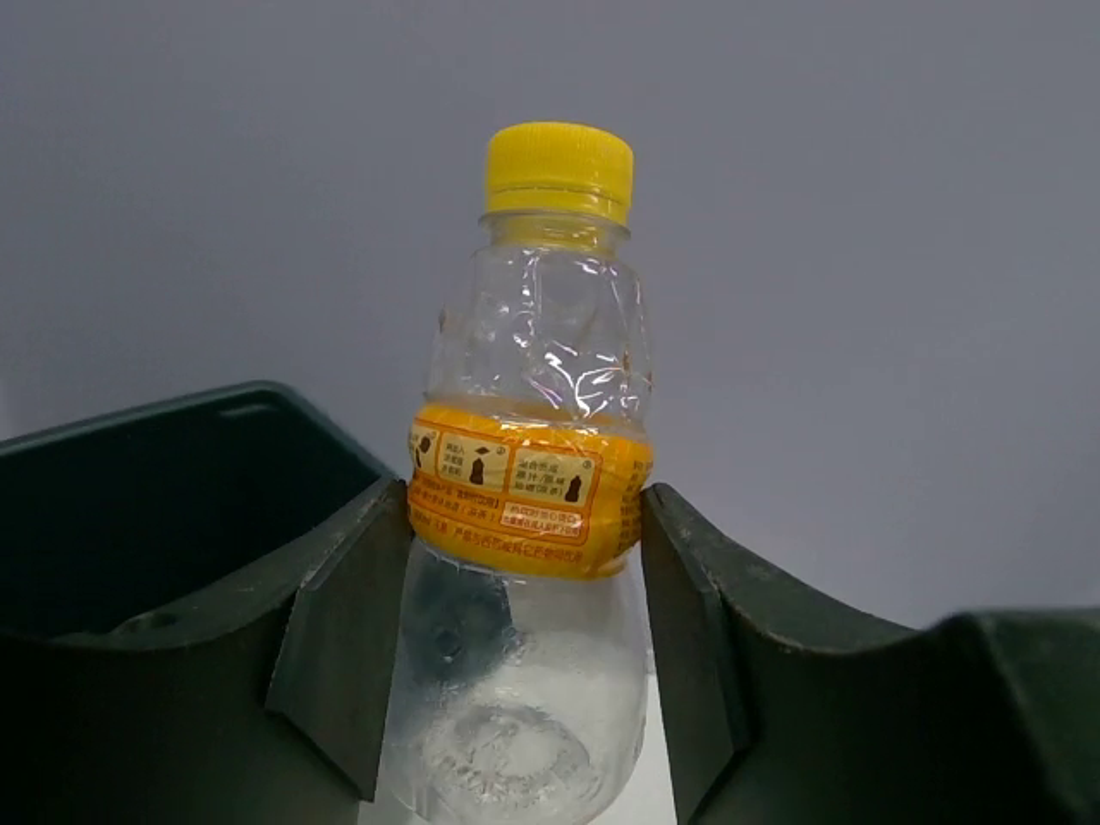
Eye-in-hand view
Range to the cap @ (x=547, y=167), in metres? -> 0.138 metres, roughly.
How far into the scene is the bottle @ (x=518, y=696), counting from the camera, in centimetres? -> Maybe 14.5 centimetres.
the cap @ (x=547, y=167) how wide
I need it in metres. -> About 0.017 metres.
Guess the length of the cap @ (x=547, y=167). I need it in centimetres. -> It's 3.2 centimetres long.
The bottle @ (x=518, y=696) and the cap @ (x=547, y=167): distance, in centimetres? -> About 11.2 centimetres.
